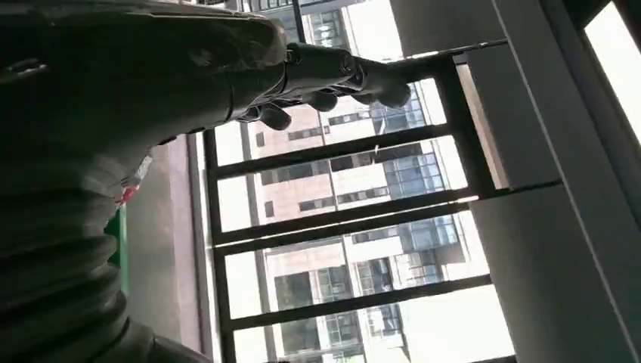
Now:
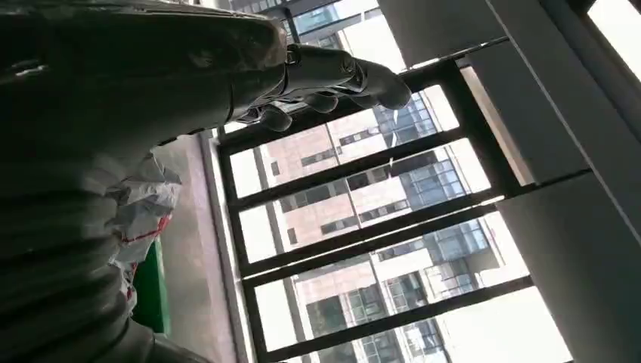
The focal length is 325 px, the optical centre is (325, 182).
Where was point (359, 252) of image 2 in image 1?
[334, 233]
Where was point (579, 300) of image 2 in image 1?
[531, 301]
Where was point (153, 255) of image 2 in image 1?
[117, 220]
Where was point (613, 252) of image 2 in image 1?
[569, 260]
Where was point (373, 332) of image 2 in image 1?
[337, 311]
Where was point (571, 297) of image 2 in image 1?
[524, 298]
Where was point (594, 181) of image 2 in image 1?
[564, 192]
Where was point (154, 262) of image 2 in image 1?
[117, 226]
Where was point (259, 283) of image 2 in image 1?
[230, 253]
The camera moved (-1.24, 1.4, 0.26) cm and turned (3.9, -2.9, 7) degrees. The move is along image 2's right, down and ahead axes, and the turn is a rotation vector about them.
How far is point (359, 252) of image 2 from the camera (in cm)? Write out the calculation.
Same point in image 1: (334, 233)
Lens distortion: small
Corrected for the turn = (334, 233) rotated by (-3.9, 2.9, -7) degrees = (358, 254)
Parallax in y = 254 - 252 = 2 px, too small to triangulate
Estimated depth ≈ 231.6 cm
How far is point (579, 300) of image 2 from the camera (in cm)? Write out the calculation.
Same point in image 1: (531, 301)
Lens distortion: small
Corrected for the turn = (531, 301) rotated by (-3.9, 2.9, -7) degrees = (576, 303)
Parallax in x = 576 - 579 = -3 px, too small to triangulate
Estimated depth ≈ 162.4 cm
